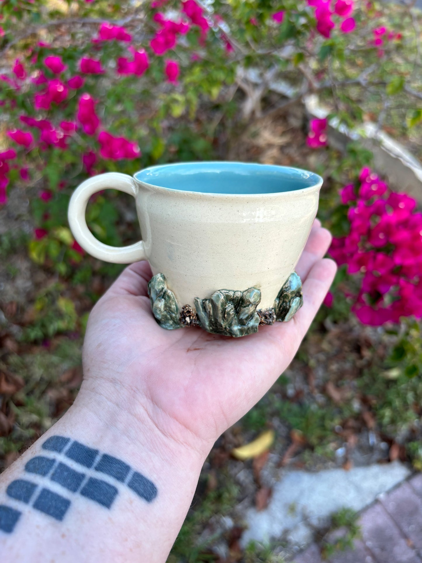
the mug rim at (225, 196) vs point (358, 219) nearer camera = the mug rim at (225, 196)
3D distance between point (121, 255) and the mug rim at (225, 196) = 90 millimeters
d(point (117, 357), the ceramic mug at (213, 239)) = 87 millimeters
